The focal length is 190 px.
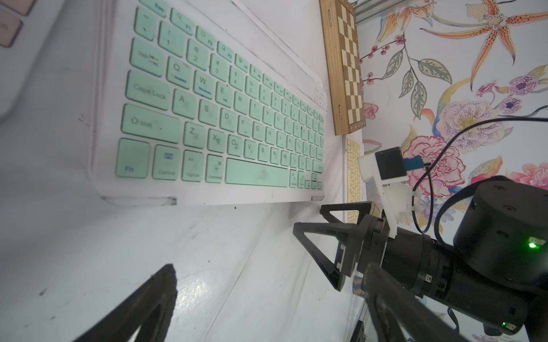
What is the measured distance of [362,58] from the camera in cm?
57.9

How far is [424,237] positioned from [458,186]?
42.3 cm

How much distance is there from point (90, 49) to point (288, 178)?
17.9 centimetres

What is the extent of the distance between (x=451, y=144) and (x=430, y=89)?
14.3 centimetres

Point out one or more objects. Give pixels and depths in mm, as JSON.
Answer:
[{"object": "mint keypad", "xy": [207, 118], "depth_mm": 141}]

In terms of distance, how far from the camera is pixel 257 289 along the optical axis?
208 mm

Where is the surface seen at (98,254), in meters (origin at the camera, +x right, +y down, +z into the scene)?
(-0.100, 0.047, 0.110)

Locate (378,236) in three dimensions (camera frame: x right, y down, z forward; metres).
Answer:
(0.107, 0.065, 0.191)

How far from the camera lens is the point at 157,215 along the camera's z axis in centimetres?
13.5

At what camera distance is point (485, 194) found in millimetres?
158

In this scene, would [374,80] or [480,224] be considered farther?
[374,80]

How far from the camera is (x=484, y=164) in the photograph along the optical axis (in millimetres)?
456

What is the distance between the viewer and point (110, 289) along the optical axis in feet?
0.37

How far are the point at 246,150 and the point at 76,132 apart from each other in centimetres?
10.6

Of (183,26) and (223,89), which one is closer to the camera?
(183,26)

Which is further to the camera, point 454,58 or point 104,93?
point 454,58

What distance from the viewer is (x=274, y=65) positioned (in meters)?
0.20

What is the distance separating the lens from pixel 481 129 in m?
0.45
